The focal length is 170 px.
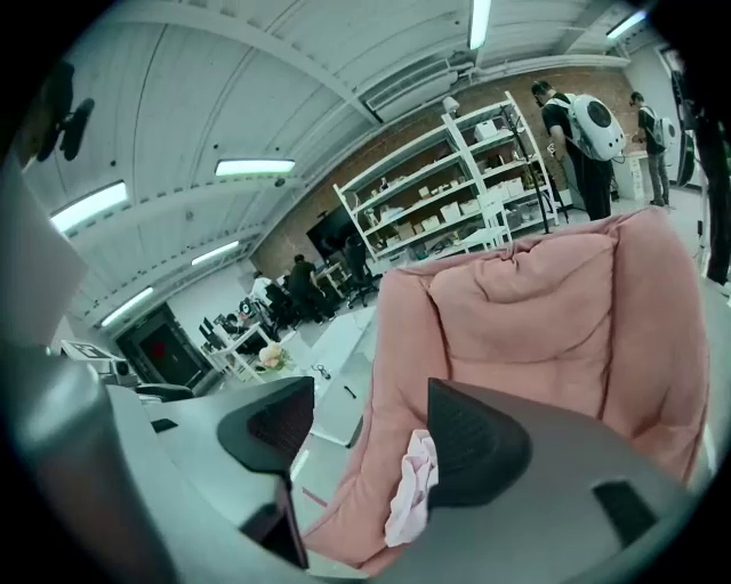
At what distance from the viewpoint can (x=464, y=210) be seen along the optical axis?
92.81 inches

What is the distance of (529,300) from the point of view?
0.249 meters

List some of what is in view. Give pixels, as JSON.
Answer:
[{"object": "cloth", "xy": [411, 485]}]

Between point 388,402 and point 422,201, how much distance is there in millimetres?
2897

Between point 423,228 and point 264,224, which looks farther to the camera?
point 264,224

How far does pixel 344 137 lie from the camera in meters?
2.739

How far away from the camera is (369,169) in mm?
2477

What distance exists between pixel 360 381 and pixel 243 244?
564.3cm

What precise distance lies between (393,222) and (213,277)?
5.661m

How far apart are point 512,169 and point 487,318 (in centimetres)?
343.5

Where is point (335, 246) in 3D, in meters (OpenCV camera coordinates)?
(-0.801, -1.092, 3.786)

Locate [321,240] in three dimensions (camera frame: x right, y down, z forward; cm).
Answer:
(-113.5, -127.4, 380.9)

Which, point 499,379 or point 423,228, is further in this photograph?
point 423,228

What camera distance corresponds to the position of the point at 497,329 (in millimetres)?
292

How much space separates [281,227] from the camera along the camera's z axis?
4485mm

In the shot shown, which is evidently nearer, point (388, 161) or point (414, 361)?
point (414, 361)

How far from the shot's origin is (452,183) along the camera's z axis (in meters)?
2.200

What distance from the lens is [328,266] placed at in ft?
13.727
